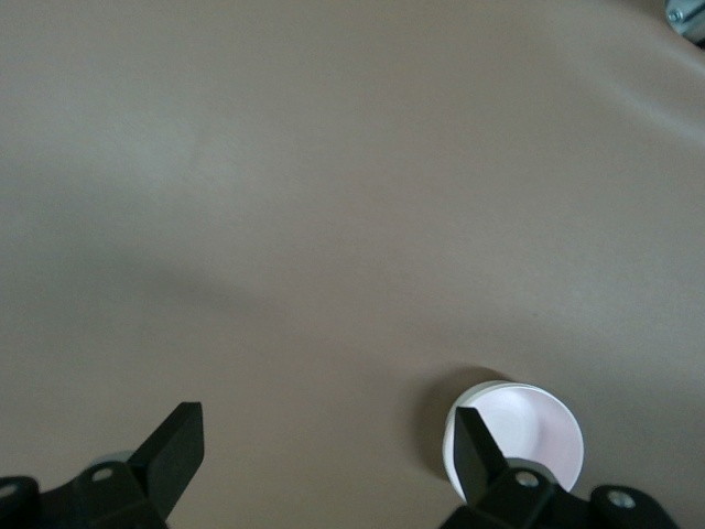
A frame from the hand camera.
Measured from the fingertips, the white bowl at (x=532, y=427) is 11.7in away.
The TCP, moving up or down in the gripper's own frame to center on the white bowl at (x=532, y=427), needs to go 4.0in down.
